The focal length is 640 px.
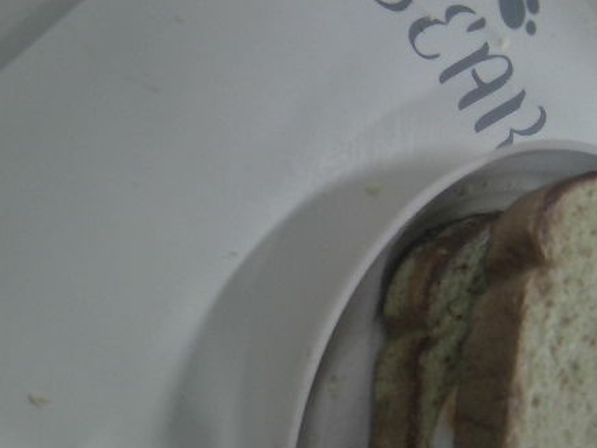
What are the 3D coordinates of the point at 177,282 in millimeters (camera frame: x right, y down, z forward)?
(-32, 16, 167)

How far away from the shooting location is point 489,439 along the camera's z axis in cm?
14.2

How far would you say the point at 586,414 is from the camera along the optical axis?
0.492 feet

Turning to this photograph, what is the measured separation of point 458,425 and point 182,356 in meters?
0.07

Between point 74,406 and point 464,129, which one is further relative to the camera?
point 464,129

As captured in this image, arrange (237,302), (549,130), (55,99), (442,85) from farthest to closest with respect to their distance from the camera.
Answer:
1. (549,130)
2. (442,85)
3. (237,302)
4. (55,99)

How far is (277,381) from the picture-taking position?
0.592 ft

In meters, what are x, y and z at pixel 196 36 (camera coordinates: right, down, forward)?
(-0.027, -0.050, 0.171)

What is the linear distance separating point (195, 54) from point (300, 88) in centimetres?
3.3

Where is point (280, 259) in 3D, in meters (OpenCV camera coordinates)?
(-0.005, 0.010, 0.182)

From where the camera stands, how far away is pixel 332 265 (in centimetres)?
19.0

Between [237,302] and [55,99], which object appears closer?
[55,99]

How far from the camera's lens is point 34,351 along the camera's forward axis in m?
0.15

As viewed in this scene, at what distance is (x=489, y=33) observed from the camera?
0.730 ft

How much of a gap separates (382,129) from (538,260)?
70mm

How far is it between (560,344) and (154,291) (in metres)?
0.10

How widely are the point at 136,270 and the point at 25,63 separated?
0.06 meters

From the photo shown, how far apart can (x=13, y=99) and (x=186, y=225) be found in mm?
53

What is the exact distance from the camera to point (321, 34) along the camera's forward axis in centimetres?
19.1

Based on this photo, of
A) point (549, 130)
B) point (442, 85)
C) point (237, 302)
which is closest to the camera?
point (237, 302)

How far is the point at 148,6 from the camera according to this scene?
0.16 metres

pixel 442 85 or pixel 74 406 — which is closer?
pixel 74 406

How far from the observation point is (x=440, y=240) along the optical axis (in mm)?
182
